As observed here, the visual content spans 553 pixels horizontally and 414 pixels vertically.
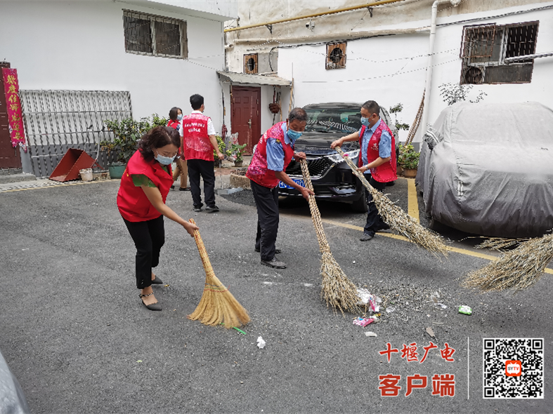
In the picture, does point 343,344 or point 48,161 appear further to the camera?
point 48,161

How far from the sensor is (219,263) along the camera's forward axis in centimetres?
445

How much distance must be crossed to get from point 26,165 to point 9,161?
36 centimetres

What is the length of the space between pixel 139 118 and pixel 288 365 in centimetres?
939

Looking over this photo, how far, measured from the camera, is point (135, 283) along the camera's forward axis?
12.9ft

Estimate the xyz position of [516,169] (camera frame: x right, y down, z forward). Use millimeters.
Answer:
(2715, -426, 4682)

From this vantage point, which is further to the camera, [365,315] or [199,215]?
[199,215]

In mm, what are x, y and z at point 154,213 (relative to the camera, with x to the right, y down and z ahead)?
(-976, 53, 3296)

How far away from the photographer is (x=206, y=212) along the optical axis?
663 centimetres

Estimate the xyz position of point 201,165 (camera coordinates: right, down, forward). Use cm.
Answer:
(-116, -65, 639)

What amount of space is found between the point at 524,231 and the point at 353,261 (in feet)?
6.50

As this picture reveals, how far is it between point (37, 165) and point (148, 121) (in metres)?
2.79

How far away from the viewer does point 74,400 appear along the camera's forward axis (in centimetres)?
237

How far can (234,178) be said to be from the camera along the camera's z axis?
8452mm

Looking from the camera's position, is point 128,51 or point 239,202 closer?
point 239,202

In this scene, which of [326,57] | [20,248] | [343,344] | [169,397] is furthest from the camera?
[326,57]

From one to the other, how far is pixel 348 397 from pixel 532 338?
1.61 m

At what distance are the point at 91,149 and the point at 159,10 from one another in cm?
408

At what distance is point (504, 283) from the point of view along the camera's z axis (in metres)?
3.13

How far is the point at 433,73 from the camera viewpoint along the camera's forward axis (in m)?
11.6

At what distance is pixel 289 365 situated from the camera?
270 centimetres

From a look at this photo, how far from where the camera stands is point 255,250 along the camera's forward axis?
4.85 meters

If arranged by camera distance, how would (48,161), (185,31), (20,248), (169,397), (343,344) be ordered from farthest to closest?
(185,31)
(48,161)
(20,248)
(343,344)
(169,397)
